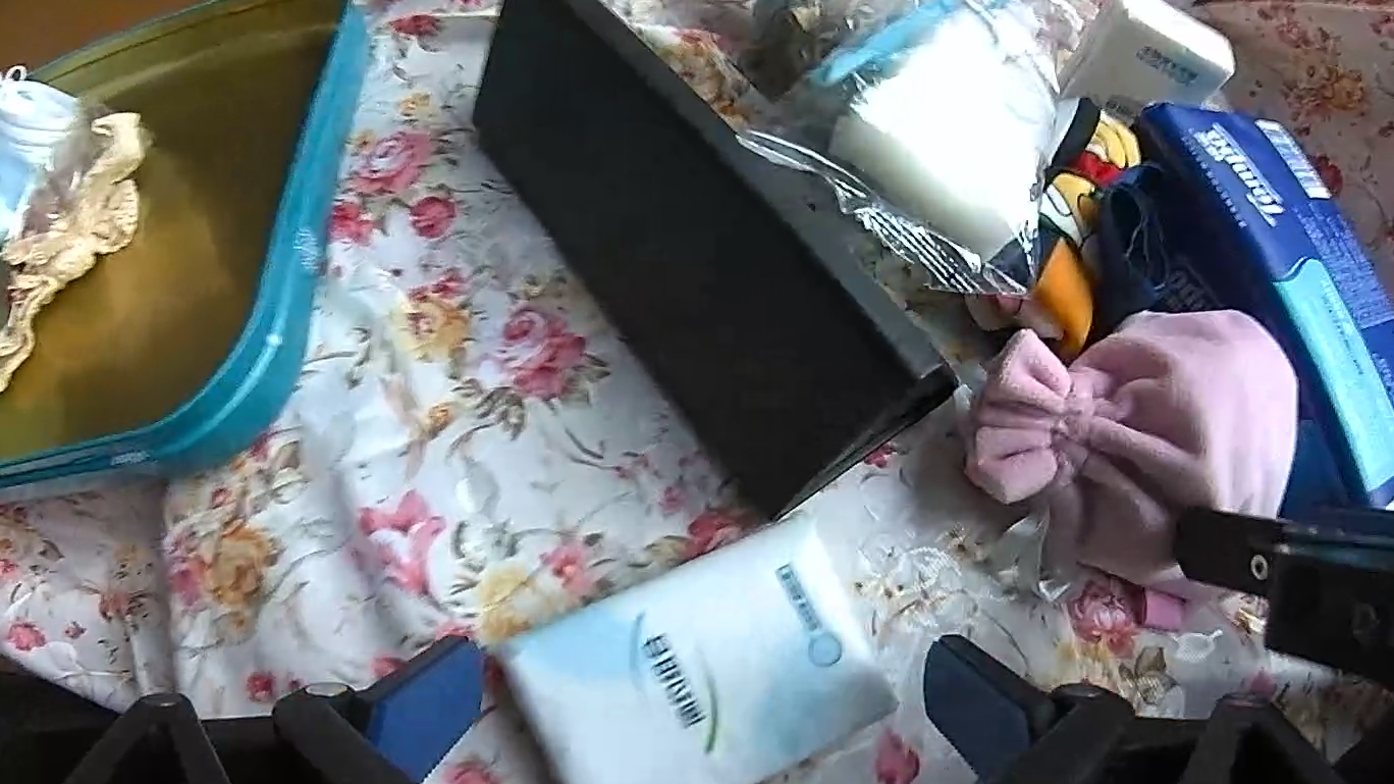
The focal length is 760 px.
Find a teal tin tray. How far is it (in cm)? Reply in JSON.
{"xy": [314, 211], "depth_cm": 20.3}
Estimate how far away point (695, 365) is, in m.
0.20
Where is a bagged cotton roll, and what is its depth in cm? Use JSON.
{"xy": [946, 142], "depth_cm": 17.3}
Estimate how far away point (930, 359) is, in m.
0.15
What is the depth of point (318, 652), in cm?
17.5
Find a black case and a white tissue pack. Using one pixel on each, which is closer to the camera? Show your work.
Black case: pixel (701, 263), depth ≈ 17.8 cm
White tissue pack: pixel (701, 702), depth ≈ 15.8 cm
Compare the depths: 15.8 < 17.8
Closer: white tissue pack
